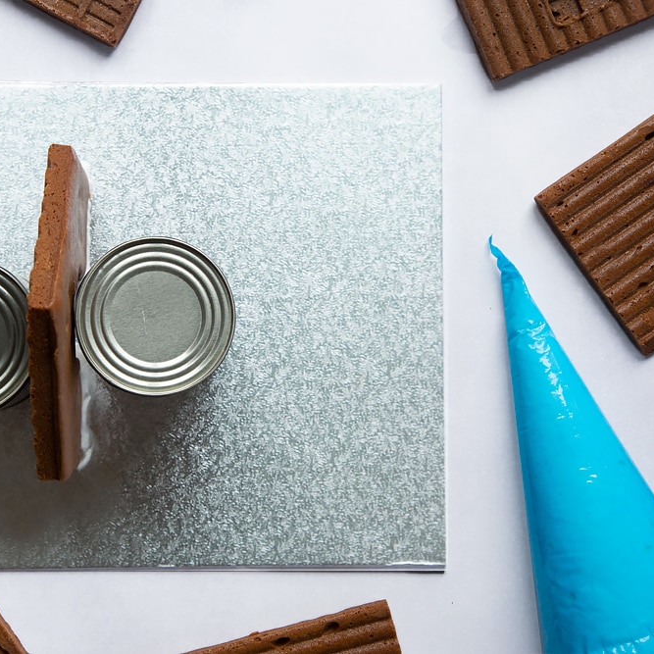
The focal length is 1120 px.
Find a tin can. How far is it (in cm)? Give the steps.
Location: (155, 316)
Edges: (75, 310), (233, 322)
Size in pixels = sqrt((233 - 75)**2 + (322 - 310)**2) = 158 px
Actual size ~ 7.4 cm
Distance = focal length * actual size / size in pixels = 1120 * 7.4 / 158 = 52.5 cm
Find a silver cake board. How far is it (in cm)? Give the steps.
Location: (288, 362)
Edges: (222, 87), (237, 566)
Size in pixels = sqrt((237 - 222)**2 + (566 - 87)**2) = 479 px
Actual size ~ 25.1 cm
Distance = focal length * actual size / size in pixels = 1120 * 25.1 / 479 = 58.7 cm
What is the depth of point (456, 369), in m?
0.59
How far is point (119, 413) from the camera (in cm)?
58.2
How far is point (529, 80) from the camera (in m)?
0.60
